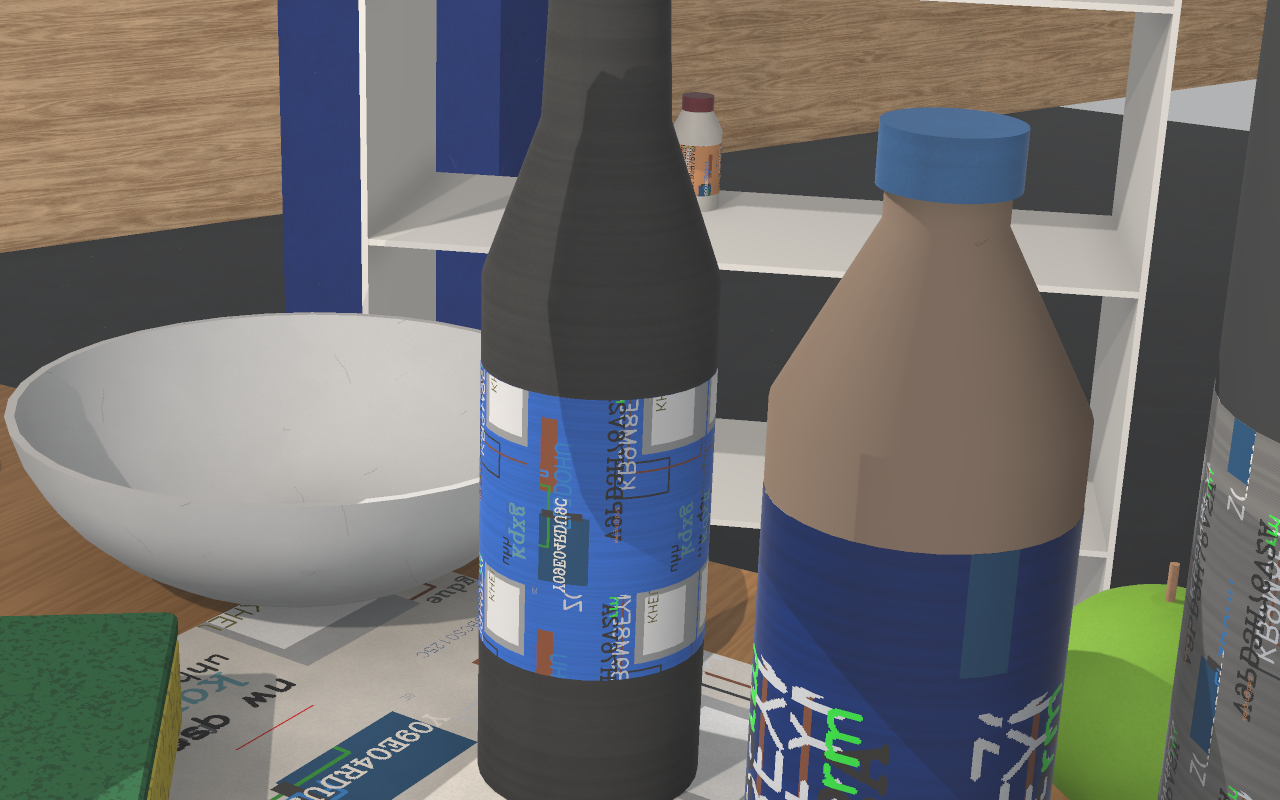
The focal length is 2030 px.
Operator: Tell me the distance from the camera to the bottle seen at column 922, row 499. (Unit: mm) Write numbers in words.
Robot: three hundred ninety-six millimetres
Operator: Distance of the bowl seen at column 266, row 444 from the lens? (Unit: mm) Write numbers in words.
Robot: seven hundred twenty-six millimetres
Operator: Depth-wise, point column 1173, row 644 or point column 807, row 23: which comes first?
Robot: point column 1173, row 644
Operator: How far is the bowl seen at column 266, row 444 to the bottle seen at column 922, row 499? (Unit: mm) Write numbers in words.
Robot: three hundred eighty millimetres
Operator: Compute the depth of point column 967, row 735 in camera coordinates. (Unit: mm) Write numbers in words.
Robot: four hundred fourteen millimetres
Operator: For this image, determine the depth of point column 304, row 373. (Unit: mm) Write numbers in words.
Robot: seven hundred thirty-nine millimetres
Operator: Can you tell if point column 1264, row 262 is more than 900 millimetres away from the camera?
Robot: no
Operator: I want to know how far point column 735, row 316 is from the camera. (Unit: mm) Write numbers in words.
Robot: three thousand one hundred eighty-six millimetres
